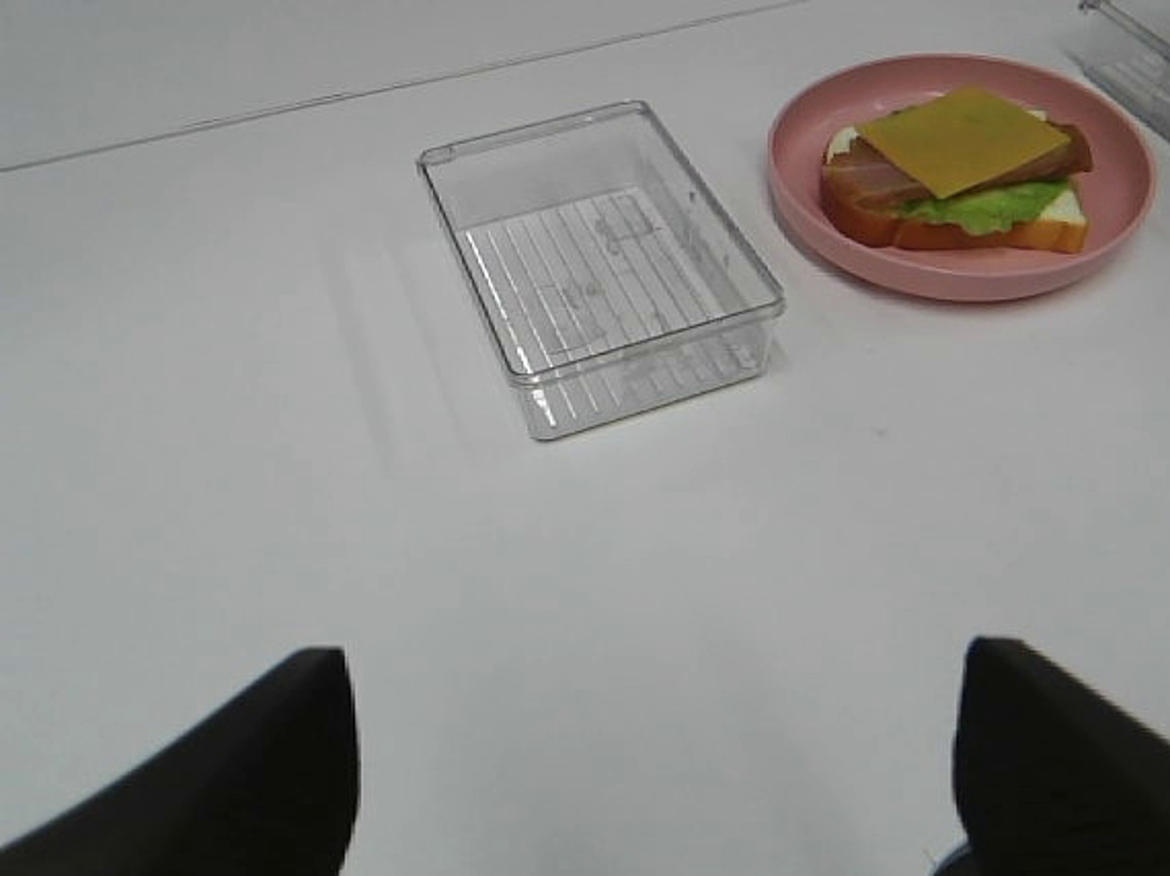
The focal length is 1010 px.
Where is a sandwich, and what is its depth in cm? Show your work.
Position in the image: (969, 169)
Edges: (822, 167), (1086, 171)
Apparent size = sqrt((1086 - 822)^2 + (171 - 167)^2) = 264 px
Physical size ≈ 14.2 cm
Depth = focal length * physical size / apparent size = 1010 * 14.2 / 264 = 54.3 cm
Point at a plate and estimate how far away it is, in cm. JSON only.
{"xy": [869, 91], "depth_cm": 63.2}
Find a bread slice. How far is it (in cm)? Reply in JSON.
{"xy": [1060, 230], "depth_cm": 53.4}
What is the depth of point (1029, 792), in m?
0.102
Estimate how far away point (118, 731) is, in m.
0.386
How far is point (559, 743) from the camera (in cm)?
37.8
